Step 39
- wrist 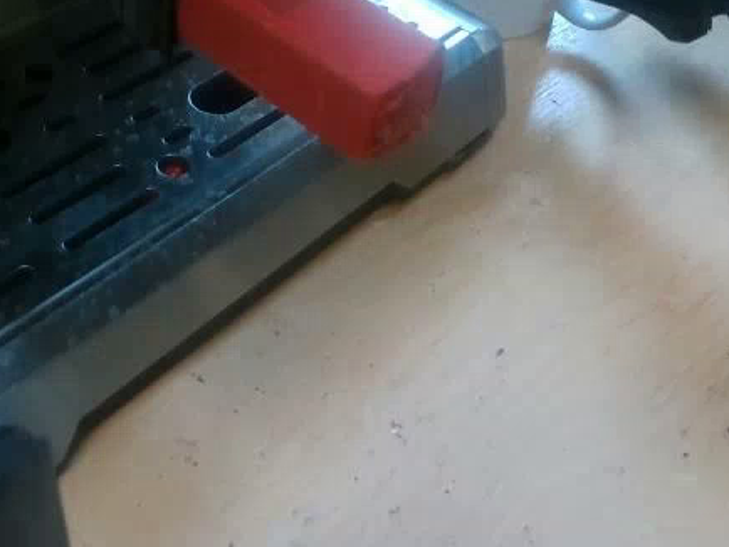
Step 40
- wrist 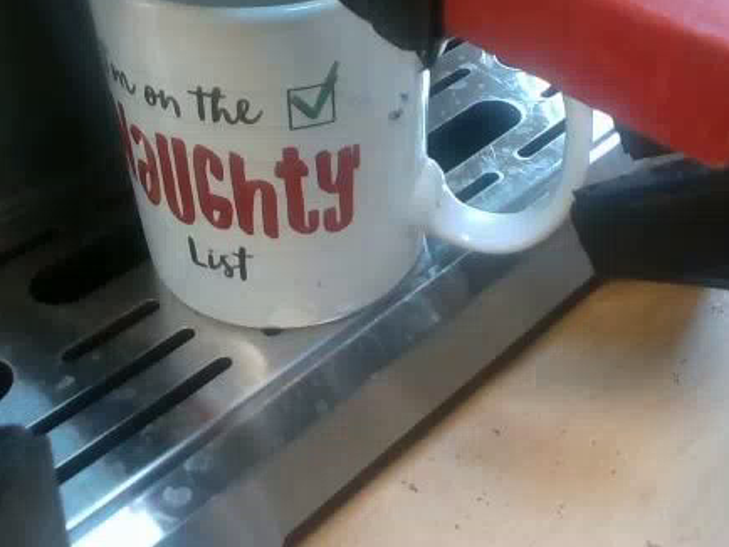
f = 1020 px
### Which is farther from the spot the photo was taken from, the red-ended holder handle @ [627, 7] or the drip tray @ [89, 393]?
the drip tray

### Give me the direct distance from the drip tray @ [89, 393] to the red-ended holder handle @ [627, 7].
17.9cm

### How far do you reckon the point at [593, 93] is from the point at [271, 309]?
15.0cm

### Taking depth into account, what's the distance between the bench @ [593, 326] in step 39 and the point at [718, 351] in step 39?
4.7cm

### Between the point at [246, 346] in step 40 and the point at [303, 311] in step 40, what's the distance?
1.7cm

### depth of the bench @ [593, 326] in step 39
38.3cm

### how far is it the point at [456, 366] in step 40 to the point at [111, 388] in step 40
9.6cm

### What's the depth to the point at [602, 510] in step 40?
29.0cm

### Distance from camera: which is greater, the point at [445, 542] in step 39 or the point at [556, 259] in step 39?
the point at [556, 259] in step 39

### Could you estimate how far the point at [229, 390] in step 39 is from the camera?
34.7cm

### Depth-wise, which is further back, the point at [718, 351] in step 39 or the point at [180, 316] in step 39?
the point at [718, 351] in step 39

